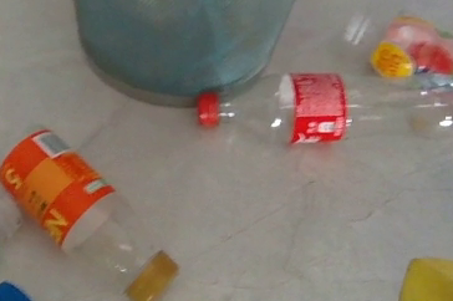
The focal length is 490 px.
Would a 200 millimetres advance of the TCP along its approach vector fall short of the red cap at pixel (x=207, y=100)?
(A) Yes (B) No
A

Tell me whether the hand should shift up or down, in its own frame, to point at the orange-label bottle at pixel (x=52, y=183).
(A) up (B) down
B

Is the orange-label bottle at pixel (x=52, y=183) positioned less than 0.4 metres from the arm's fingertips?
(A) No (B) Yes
B

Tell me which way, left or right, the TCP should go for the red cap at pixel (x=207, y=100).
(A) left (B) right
B

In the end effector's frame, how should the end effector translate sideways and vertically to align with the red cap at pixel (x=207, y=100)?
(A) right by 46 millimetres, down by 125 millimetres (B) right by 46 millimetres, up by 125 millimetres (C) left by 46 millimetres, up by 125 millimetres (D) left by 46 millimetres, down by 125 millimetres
A

